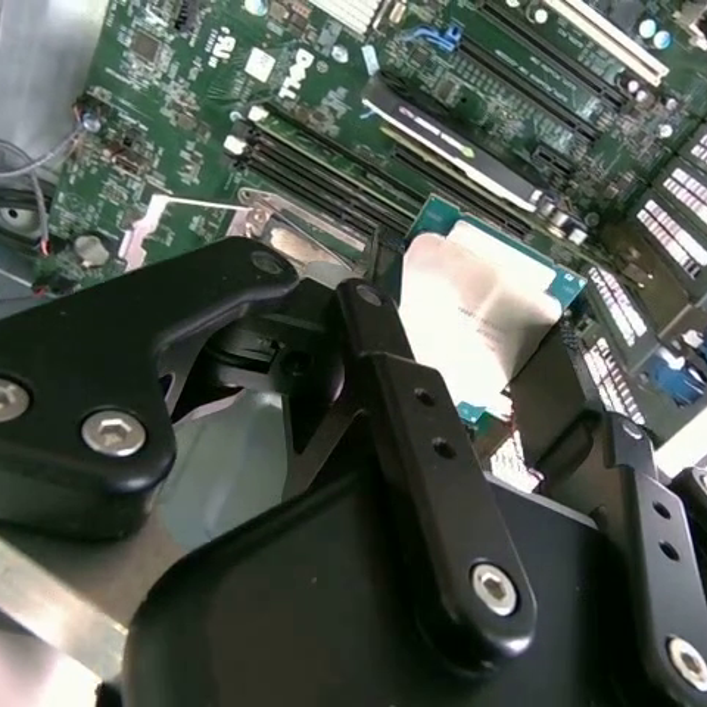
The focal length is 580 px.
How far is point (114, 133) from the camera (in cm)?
31.6
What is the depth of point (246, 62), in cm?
29.5
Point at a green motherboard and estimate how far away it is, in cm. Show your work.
Location: (223, 102)
Opposite edges: (78, 142), (682, 142)
Apparent size = 682 − 78 = 604 px
Physical size ≈ 33.0 cm
Depth = focal length × physical size / apparent size = 580 × 33.0 / 604 = 31.7 cm
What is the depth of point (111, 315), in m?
0.081
